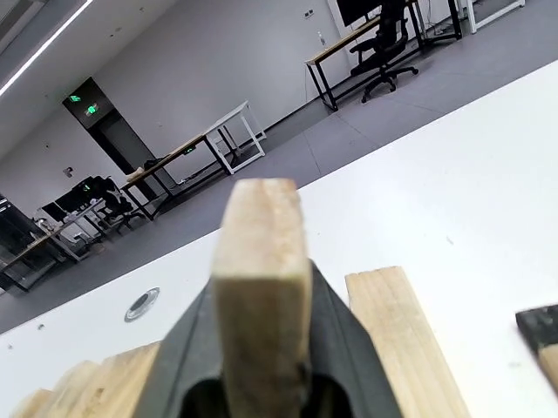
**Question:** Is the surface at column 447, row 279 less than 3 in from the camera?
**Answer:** no

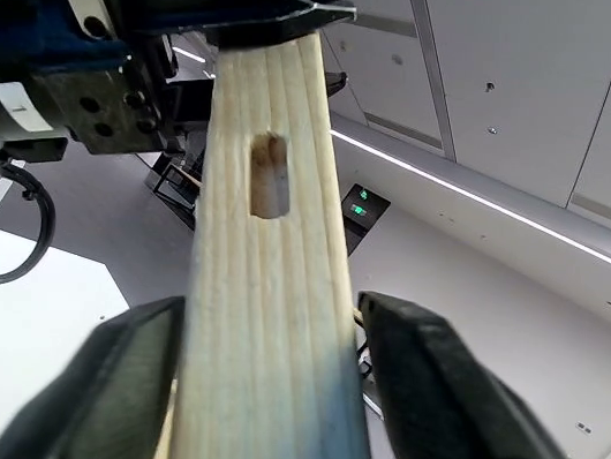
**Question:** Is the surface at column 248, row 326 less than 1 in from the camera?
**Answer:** no

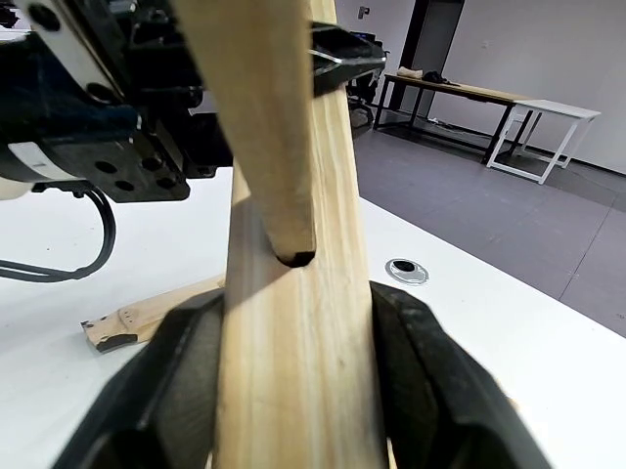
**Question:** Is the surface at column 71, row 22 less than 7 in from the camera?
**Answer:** yes

